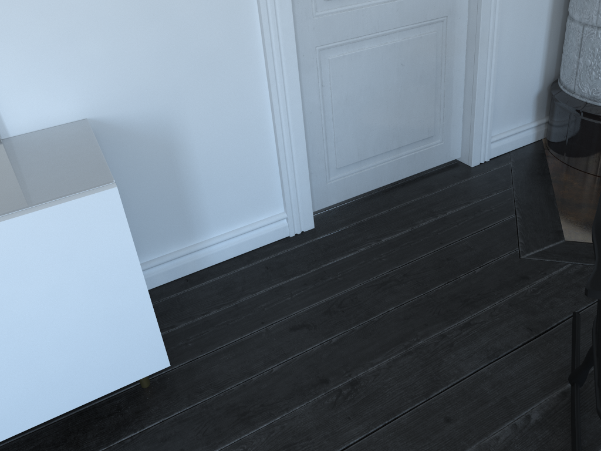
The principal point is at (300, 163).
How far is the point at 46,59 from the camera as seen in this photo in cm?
158

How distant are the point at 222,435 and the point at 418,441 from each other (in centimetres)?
53

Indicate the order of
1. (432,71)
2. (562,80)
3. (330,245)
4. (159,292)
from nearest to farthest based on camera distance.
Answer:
(159,292)
(330,245)
(432,71)
(562,80)

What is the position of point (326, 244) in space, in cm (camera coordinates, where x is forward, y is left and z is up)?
(218, -11, -34)

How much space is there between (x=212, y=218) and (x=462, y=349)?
3.38 feet

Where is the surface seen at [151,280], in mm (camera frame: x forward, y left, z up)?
(2014, 580, -456)

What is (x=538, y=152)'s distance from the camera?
2.71m

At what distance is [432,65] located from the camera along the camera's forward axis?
2.38 m

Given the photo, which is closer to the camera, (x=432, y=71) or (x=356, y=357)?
(x=356, y=357)

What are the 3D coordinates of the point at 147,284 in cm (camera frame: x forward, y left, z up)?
(201, 60, -47)

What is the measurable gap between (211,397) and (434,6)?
69.9 inches

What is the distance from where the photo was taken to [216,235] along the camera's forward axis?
6.90 feet

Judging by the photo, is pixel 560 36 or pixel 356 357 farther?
pixel 560 36

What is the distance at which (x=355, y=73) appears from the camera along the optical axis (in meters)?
2.19

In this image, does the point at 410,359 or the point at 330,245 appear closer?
the point at 410,359

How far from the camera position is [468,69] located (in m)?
2.47

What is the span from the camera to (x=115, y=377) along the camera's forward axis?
145 cm

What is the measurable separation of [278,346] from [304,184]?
0.71m

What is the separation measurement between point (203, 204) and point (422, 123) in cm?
113

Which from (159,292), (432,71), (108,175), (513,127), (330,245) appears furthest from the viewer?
(108,175)

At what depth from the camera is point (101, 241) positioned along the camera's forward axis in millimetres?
1278

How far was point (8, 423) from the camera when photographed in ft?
4.41

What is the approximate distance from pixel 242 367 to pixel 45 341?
602 mm
